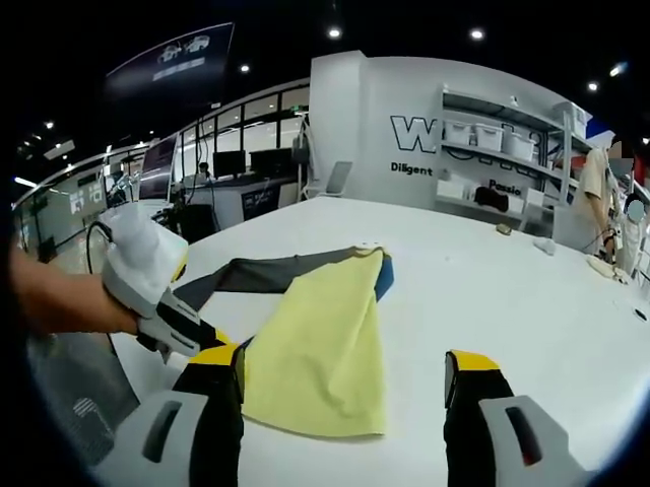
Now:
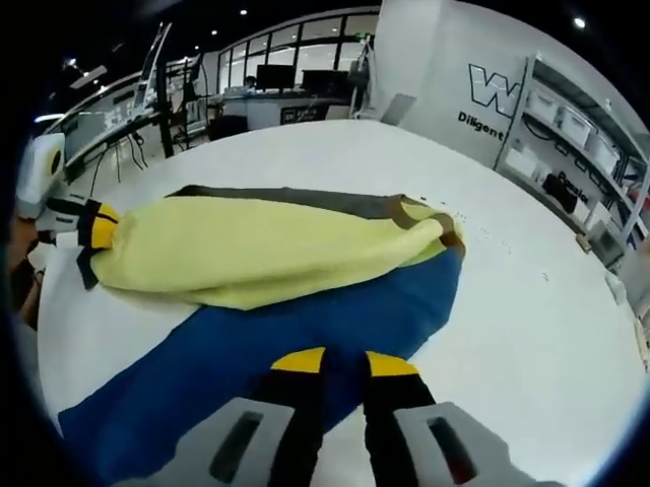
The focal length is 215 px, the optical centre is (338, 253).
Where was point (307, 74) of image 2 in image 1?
[254, 156]
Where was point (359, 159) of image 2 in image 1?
[324, 231]
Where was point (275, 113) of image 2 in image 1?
[237, 199]
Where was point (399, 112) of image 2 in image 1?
[341, 179]
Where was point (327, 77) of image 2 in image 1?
[273, 157]
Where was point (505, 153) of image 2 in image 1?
[435, 186]
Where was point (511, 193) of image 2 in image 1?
[431, 220]
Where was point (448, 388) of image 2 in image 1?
[390, 300]
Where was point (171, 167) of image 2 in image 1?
[205, 249]
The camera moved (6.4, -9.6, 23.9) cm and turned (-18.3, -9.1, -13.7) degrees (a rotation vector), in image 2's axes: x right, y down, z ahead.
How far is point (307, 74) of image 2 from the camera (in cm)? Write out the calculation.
Match in image 1: (254, 156)
Lens distortion: too large to triangulate
Depth by eye ≈ 246.0 cm
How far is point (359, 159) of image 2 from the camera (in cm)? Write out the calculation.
Match in image 1: (324, 231)
Lens distortion: too large to triangulate
Depth by eye ≈ 36.9 cm
